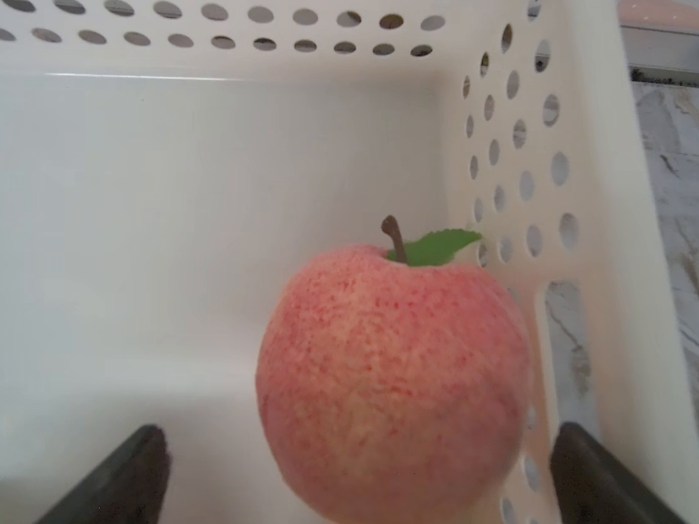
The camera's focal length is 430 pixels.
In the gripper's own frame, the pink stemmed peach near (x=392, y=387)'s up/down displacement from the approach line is 0.7 inches up.
